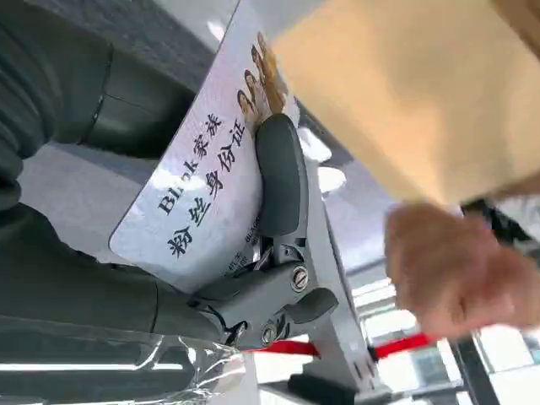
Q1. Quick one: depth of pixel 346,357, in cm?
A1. 108.6cm

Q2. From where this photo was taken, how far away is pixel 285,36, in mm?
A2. 258mm

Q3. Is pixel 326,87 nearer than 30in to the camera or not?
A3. Yes

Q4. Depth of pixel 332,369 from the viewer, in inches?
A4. 42.9in

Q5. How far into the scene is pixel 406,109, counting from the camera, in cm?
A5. 35.0cm

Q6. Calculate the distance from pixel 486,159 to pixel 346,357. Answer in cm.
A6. 81.7cm

